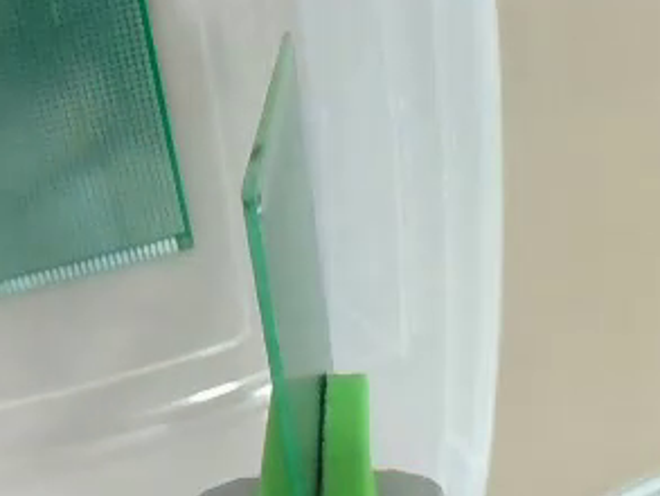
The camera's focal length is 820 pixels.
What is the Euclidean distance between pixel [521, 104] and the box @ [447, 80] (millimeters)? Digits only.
134
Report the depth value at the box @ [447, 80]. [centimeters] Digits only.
19.5
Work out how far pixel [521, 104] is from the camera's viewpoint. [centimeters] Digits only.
31.9
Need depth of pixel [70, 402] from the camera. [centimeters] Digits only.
30.6
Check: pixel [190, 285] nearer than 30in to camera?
Yes
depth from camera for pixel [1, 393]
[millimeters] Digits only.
293
